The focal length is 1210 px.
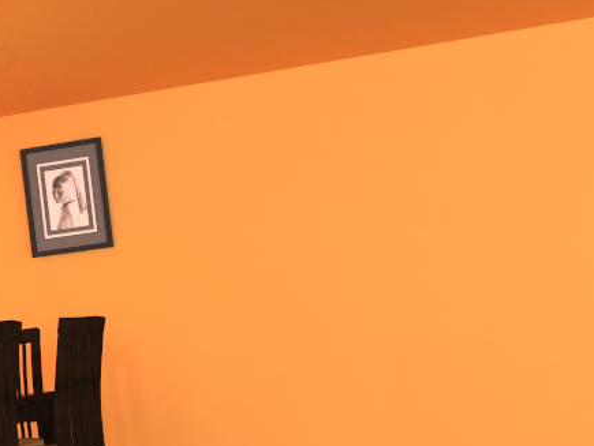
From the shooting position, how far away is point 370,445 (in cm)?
472

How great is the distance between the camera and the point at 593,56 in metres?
4.61

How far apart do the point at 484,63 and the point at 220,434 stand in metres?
1.80

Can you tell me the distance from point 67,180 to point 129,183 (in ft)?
0.87

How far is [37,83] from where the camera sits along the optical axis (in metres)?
4.61

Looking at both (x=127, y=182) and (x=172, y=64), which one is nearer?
(x=172, y=64)

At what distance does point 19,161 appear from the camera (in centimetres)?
512

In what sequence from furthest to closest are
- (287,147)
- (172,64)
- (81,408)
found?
(287,147), (172,64), (81,408)

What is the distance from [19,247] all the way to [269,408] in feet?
4.16

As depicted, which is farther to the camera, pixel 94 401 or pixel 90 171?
pixel 90 171

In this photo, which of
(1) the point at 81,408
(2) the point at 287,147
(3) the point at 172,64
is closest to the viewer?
(1) the point at 81,408

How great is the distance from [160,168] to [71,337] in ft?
5.07

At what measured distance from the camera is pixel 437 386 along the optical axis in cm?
467

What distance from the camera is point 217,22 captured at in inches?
159

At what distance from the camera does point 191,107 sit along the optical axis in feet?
16.3

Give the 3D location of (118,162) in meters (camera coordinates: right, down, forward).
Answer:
(-0.74, -0.24, 5.02)

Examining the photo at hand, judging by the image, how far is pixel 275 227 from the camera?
4851 mm

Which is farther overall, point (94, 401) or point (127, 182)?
point (127, 182)

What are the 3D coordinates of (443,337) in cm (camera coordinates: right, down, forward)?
(57, 45, 467)

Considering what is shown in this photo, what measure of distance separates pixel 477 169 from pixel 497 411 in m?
0.93

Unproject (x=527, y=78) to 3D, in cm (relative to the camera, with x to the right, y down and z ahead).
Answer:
(88, -55, 466)

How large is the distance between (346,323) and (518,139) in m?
0.97

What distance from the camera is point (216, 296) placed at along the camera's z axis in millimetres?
4894
